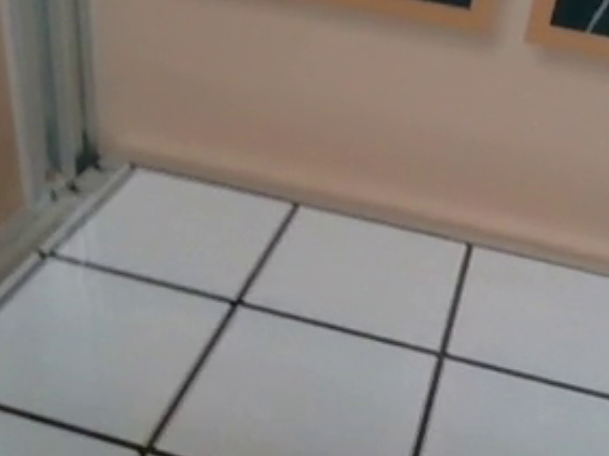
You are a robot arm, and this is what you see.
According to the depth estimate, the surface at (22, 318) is 15.3 inches from the camera.
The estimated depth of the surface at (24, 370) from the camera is 14.2 inches.
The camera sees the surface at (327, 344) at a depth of 15.4 inches.
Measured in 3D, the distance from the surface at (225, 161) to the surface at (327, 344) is 7.1 inches.
